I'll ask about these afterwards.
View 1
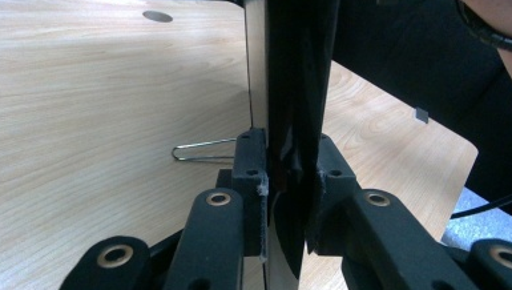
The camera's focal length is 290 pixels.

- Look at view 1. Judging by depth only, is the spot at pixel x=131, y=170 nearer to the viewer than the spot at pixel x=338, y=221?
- No.
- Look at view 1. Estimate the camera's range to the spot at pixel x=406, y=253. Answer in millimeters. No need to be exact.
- Around 55 mm.
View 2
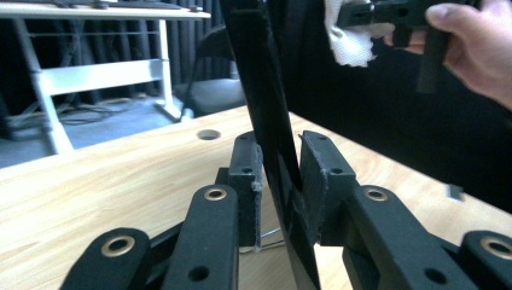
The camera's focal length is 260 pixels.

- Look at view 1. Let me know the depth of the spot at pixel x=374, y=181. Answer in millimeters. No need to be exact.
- Around 306 mm.
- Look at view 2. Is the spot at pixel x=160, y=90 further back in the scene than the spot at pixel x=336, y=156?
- Yes.
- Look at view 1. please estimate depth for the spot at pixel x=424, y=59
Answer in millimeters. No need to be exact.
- Around 1129 mm.
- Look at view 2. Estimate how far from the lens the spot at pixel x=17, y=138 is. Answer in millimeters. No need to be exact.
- Around 1552 mm.
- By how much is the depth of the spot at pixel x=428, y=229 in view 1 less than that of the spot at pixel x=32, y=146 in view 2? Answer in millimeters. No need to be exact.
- 1216 mm.
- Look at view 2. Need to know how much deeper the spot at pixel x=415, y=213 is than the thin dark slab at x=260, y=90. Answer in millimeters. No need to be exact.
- Around 321 mm.
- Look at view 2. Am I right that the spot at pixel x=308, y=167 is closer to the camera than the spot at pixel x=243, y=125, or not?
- Yes.
